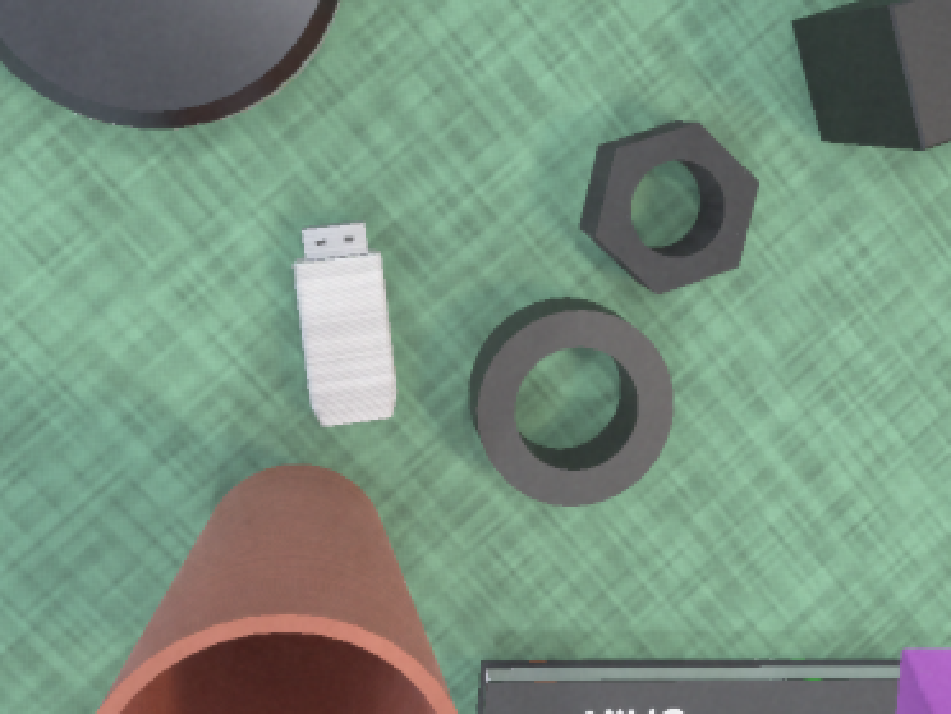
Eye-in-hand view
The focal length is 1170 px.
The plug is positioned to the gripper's left.
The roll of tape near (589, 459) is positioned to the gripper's right.
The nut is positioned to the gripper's right.
